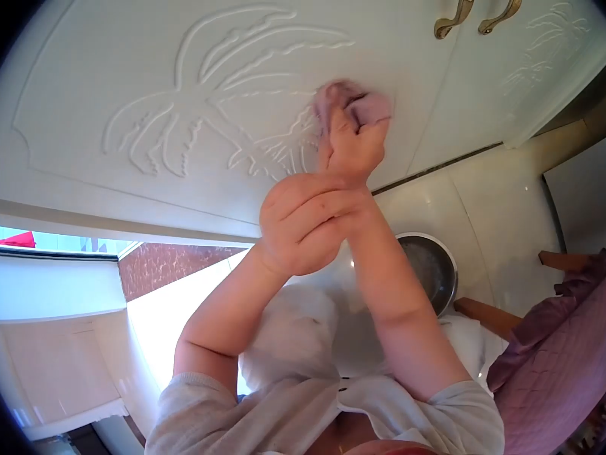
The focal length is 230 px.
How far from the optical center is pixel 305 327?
372 millimetres

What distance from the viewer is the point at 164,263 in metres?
0.89

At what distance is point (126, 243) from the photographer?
1.01 metres

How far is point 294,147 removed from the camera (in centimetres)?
27.0

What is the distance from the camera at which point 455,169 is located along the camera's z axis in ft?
2.01

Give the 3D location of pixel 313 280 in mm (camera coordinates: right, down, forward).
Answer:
(27, 132, 577)

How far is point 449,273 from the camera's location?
1.796 ft

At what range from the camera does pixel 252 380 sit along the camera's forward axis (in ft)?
1.12

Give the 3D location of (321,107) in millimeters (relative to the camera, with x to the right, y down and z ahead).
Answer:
(15, -106, 186)

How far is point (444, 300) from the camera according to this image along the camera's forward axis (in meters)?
0.51

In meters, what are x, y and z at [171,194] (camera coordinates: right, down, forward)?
(-0.176, -0.043, 0.274)

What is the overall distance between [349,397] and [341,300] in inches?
17.25

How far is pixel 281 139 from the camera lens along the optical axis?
0.24 m

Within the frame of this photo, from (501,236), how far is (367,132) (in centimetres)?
68.4

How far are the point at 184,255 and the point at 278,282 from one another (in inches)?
29.46
